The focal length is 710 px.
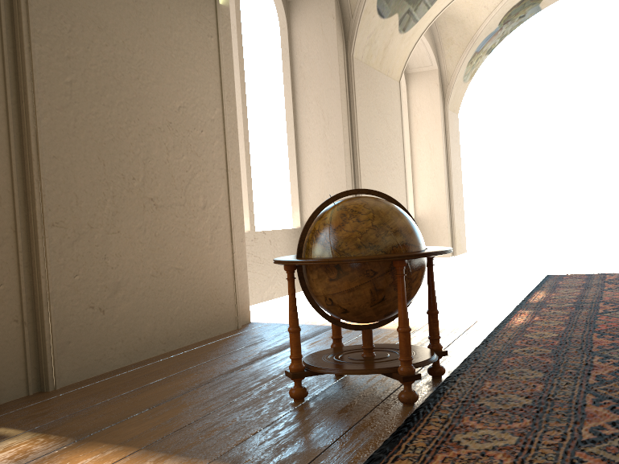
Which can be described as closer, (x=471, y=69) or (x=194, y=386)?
(x=194, y=386)

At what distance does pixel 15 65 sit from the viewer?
226 inches

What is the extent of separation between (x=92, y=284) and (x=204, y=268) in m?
1.85

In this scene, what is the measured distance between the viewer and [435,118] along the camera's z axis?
1986 cm

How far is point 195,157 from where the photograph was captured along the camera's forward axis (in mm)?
7942

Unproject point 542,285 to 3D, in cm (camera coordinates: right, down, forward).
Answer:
(356, 82, 1086)

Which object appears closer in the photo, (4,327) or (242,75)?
(4,327)

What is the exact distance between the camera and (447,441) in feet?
12.2

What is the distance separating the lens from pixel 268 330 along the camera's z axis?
8.32m

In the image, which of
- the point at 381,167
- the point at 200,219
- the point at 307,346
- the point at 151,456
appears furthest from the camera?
the point at 381,167

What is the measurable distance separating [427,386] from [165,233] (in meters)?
3.42

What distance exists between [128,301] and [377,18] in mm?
8648

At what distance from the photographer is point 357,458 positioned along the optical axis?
3639 mm

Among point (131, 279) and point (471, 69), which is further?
point (471, 69)

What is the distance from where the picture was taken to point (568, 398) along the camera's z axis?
4.42m

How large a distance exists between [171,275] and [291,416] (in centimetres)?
326

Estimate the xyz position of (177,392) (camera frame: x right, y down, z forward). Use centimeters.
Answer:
(-100, 122, 540)

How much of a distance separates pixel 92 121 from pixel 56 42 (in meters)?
0.74

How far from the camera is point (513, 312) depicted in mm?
8281

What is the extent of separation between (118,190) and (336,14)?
7.17 metres

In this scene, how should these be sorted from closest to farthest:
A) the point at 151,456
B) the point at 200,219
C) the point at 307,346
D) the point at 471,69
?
the point at 151,456
the point at 307,346
the point at 200,219
the point at 471,69

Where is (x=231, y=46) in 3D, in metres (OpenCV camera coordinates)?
(-0.99, -2.35, 9.03)

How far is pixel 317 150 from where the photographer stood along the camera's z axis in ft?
42.0
